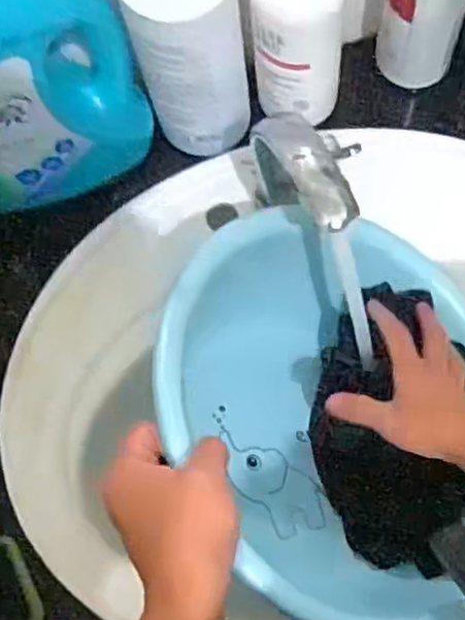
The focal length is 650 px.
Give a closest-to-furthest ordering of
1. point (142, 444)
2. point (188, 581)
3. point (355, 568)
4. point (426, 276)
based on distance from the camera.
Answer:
point (188, 581), point (142, 444), point (355, 568), point (426, 276)

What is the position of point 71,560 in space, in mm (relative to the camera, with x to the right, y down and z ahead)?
(-131, 204, 526)

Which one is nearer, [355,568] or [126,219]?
[355,568]

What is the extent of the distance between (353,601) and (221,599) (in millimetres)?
194

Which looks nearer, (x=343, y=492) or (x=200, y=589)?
(x=200, y=589)

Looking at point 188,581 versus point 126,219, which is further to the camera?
point 126,219

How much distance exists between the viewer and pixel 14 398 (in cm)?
55.1

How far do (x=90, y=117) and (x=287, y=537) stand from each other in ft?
1.203

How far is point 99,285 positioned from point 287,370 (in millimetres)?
172

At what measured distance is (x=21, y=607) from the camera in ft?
1.681

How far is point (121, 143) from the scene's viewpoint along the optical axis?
596mm

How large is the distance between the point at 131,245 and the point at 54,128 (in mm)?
100

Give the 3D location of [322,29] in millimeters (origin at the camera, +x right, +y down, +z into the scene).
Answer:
(72, -209, 542)

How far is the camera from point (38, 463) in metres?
0.543

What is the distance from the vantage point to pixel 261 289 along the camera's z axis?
1.865 feet

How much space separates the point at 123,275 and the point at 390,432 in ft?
0.869

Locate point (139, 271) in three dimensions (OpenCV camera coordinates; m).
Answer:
(-0.076, -0.028, 0.582)

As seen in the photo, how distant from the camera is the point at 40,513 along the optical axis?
1.747ft

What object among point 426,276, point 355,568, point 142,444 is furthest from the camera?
point 426,276

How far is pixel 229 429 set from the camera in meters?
0.546

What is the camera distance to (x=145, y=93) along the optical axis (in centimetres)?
58.7

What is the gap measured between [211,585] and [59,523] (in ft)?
0.770

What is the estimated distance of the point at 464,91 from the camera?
665 millimetres
